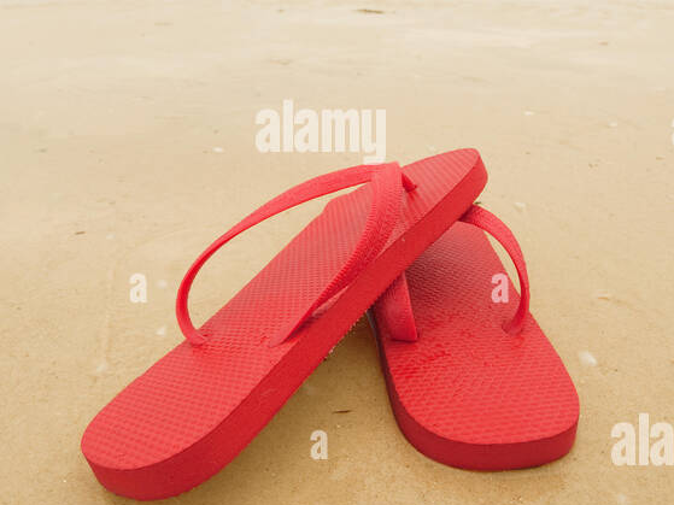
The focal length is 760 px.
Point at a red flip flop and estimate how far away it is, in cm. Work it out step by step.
Pixel: (275, 322)
Edge pixels: (106, 486), (476, 151)
Size in pixels = sqrt((476 - 106)^2 + (486 - 151)^2) = 499 px
Actual size: about 24.0 cm
Distance = focal length * actual size / size in pixels = 760 * 24.0 / 499 = 36.6 cm
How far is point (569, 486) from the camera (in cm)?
33.6
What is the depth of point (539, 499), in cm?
33.0
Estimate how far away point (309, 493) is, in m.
0.334
